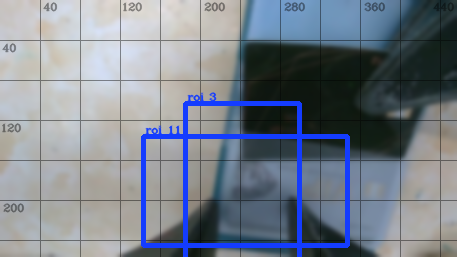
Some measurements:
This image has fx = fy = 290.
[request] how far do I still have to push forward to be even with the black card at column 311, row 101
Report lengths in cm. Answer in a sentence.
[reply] The along-axis distance from the fingertips to the black card at column 311, row 101 works out to 2.9 centimeters.
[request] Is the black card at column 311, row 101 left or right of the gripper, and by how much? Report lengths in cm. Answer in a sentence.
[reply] The lateral offset of the black card at column 311, row 101 from the gripper fingertips is 2.8 centimeters to the right.
